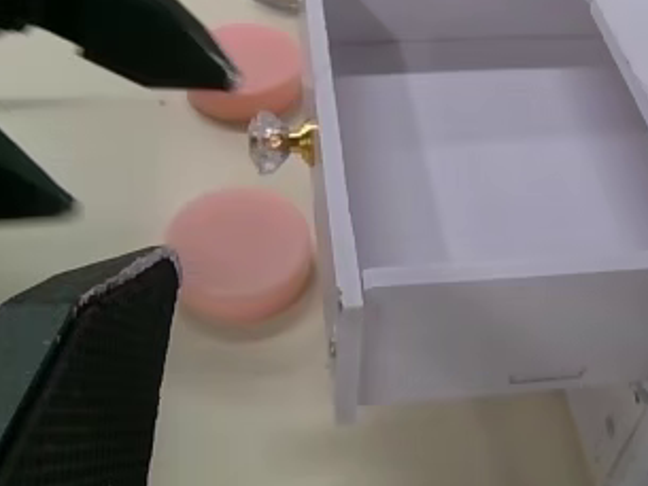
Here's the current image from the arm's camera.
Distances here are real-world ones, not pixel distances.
Point (336, 476) and point (549, 158) are 0.126m apart.
In the real scene, point (377, 325) and point (283, 287) are separated by 0.133m, point to point.
From the viewpoint of this photo, point (517, 75) is 0.267m away.
The vector from point (517, 75) to point (436, 213) has a length of 0.067m.
In this image, the depth of point (436, 213) is roughly 0.231m.
In this image, the depth of point (549, 158) is roughly 0.243m.
The distance from the camera to point (283, 287) minus the distance to point (377, 325) comes out to 0.130m.
The range from the camera to point (330, 238) is 0.179m.
